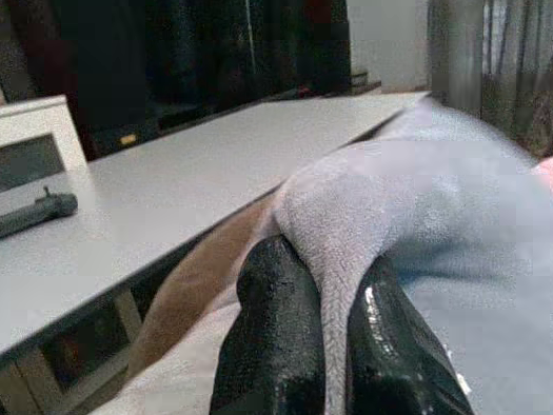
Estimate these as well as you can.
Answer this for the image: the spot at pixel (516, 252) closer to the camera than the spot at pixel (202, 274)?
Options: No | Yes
Yes
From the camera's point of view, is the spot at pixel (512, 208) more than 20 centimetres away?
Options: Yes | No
No
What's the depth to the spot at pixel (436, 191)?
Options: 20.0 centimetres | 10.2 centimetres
10.2 centimetres
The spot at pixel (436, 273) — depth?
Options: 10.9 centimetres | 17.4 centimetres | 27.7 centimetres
10.9 centimetres
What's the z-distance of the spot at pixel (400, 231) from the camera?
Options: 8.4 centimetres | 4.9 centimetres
8.4 centimetres
